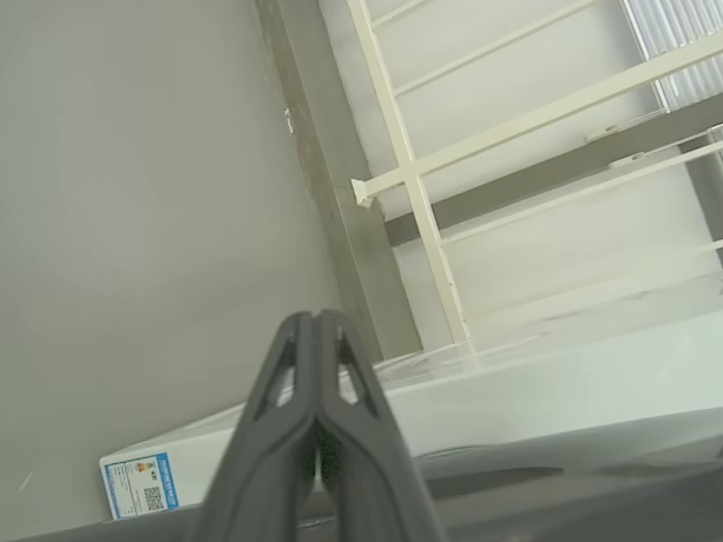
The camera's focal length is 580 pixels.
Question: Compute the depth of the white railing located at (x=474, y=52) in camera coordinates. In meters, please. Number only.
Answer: 1.299

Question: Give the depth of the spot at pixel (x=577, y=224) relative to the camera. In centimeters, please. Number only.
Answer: 122.1

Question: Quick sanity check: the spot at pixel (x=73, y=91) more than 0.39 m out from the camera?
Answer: yep

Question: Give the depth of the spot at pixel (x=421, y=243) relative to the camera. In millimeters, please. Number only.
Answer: 1336

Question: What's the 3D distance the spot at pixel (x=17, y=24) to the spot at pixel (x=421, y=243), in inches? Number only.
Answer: 34.8

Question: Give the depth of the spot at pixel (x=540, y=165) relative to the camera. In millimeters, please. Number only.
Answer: 1244

